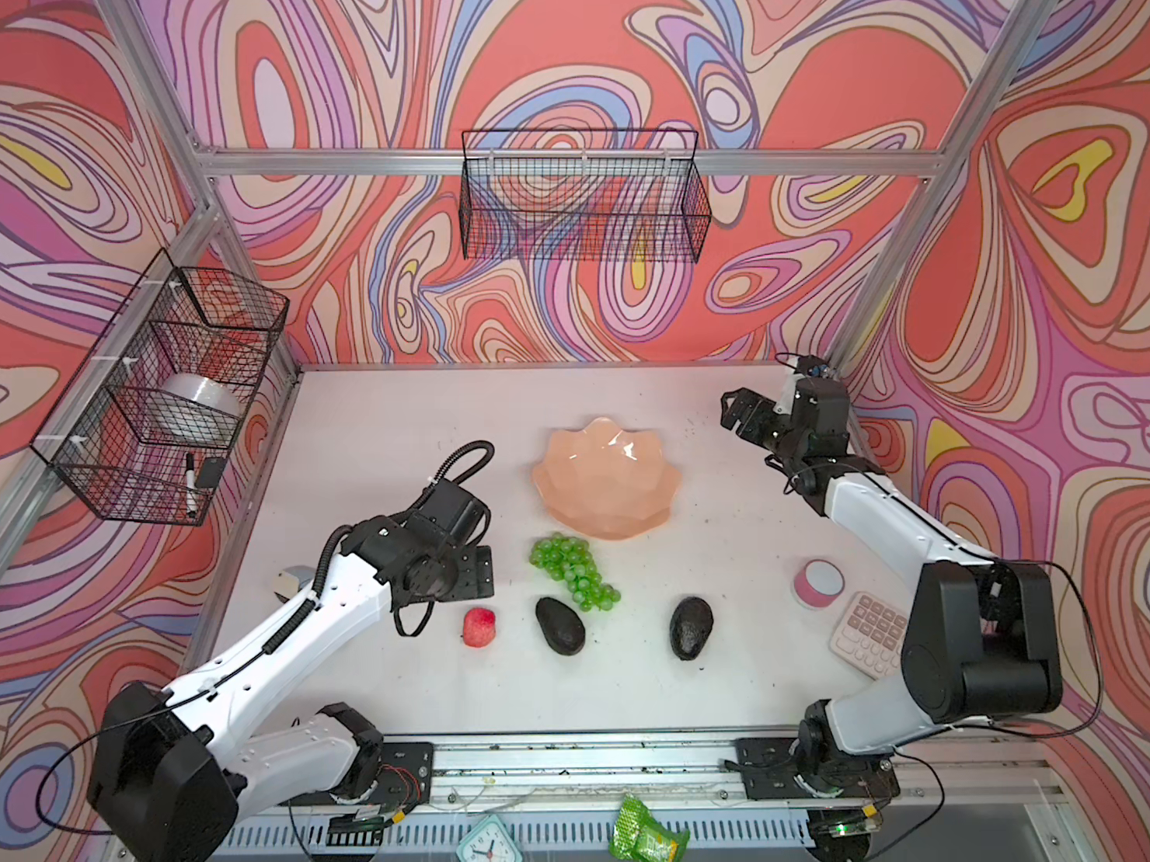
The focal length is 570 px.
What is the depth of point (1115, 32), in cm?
66.9
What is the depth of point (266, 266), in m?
1.065
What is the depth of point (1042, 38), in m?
0.774
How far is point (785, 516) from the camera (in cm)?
100.8
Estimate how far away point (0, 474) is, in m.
0.597
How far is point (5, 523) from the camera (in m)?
0.566
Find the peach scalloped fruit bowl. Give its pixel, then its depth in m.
(609, 482), 1.033 m
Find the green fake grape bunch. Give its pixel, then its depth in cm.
(570, 560), 90.0 cm
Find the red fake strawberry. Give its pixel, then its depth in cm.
(477, 630), 82.5 cm
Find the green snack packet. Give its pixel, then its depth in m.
(636, 835), 0.701 m
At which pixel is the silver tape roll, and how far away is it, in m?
(200, 406), 0.710 m
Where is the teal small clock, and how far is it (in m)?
(490, 839), 0.685 m
